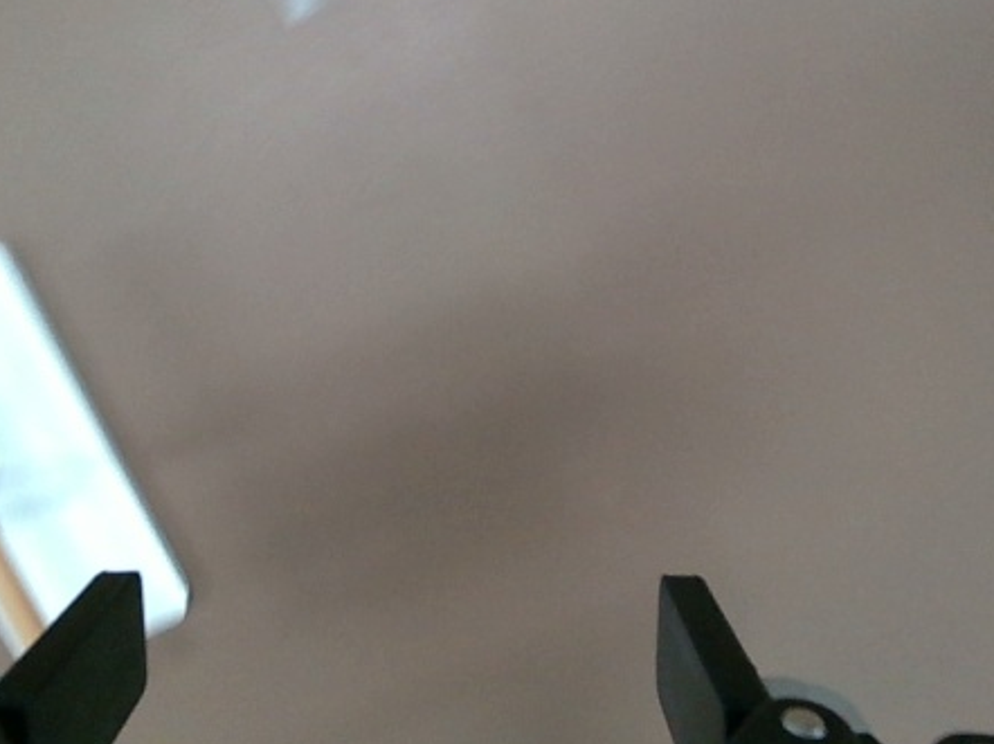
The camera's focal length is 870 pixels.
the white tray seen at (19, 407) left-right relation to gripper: Left.
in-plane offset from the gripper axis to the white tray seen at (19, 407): 0.243 m left, then 0.050 m down.
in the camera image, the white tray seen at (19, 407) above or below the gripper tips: Above.
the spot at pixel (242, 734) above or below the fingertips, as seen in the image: Below.
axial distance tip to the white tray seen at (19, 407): 0.327 m.
